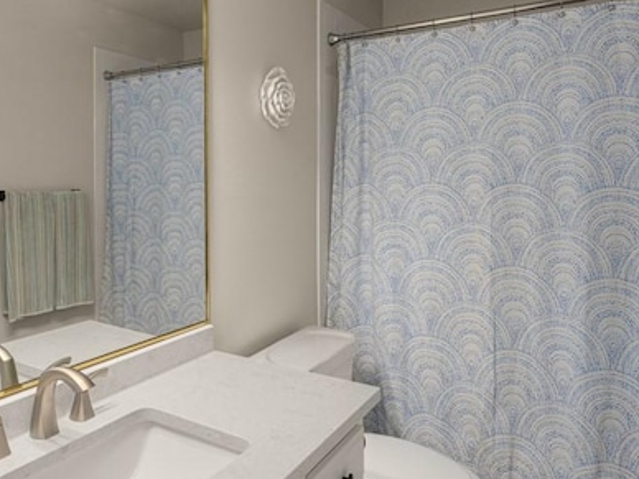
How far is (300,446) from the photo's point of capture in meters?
1.02

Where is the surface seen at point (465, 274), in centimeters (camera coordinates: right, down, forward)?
(55, 14, 219)

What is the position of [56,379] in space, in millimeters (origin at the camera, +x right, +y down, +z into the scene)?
(-512, 273, 1004)

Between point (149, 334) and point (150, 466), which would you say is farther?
point (149, 334)

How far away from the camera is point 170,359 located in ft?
4.81

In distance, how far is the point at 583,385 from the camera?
202 cm

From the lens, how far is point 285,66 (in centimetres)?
211

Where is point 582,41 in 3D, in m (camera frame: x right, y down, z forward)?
(0.87, -0.66, 2.00)

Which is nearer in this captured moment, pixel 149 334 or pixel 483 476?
pixel 149 334

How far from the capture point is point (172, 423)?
1143 millimetres

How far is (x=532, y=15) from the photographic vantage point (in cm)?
207

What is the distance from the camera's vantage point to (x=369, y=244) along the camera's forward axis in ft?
7.72

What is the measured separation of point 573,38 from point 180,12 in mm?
1322

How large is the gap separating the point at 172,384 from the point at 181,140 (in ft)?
2.30

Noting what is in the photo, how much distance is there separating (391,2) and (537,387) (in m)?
2.05

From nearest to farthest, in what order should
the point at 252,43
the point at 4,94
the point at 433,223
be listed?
the point at 4,94 < the point at 252,43 < the point at 433,223

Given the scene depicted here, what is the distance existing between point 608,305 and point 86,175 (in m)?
1.73

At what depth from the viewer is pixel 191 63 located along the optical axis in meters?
1.61

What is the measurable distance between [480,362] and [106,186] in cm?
155

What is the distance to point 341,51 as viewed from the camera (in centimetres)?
242

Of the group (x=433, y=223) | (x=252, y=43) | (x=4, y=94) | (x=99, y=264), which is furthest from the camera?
(x=433, y=223)

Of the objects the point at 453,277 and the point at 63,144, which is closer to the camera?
the point at 63,144

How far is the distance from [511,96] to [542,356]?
95cm
